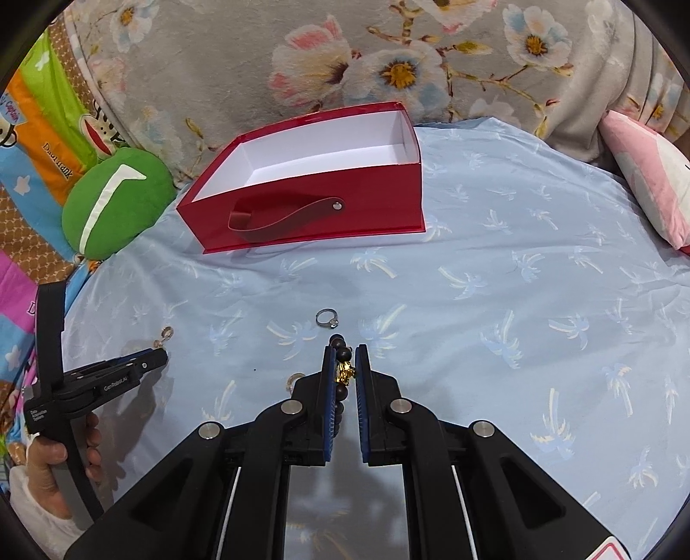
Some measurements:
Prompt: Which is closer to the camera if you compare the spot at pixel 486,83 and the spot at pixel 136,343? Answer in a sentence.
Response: Of the spot at pixel 486,83 and the spot at pixel 136,343, the shallower in depth is the spot at pixel 136,343.

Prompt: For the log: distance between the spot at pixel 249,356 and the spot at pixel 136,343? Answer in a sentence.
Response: The spot at pixel 136,343 lies at a distance from the spot at pixel 249,356 of about 19.0 centimeters.

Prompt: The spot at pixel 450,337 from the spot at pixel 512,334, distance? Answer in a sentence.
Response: A string stretched from the spot at pixel 450,337 to the spot at pixel 512,334 would measure 5.7 centimeters.

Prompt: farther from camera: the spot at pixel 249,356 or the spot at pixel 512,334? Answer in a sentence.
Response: Between the spot at pixel 249,356 and the spot at pixel 512,334, the object deeper in the scene is the spot at pixel 249,356.

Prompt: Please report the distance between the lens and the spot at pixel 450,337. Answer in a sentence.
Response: From the look of it, the spot at pixel 450,337 is 20.4 centimeters from the camera.

